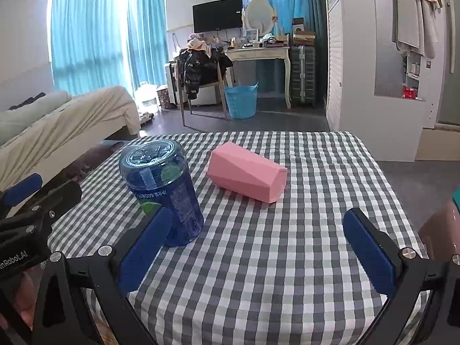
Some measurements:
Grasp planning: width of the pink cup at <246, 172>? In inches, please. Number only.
2.3
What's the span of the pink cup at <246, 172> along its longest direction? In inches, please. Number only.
4.3
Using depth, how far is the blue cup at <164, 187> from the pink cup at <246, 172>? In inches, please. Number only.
4.3
